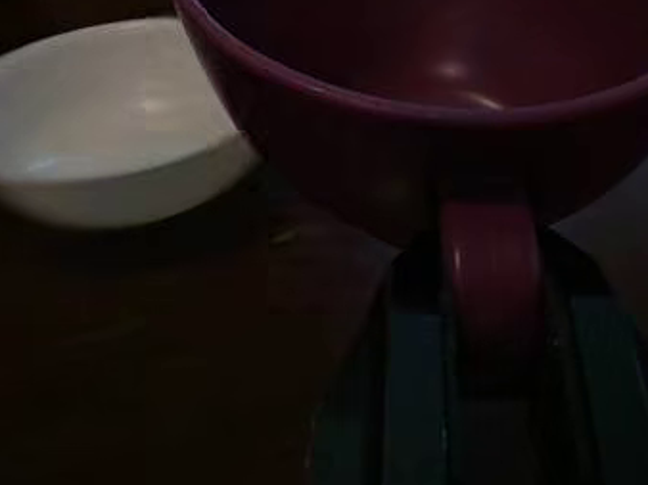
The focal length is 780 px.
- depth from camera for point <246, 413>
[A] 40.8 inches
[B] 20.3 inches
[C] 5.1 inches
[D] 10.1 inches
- [D]
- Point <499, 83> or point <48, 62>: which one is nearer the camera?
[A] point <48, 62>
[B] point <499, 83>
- [B]
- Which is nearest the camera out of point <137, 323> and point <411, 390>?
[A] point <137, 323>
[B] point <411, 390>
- [B]
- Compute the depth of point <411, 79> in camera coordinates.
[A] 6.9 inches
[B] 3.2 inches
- [A]
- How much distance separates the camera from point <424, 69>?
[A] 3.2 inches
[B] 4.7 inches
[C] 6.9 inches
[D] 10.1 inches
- [C]
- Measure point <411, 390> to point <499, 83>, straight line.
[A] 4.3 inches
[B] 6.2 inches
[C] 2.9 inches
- [A]
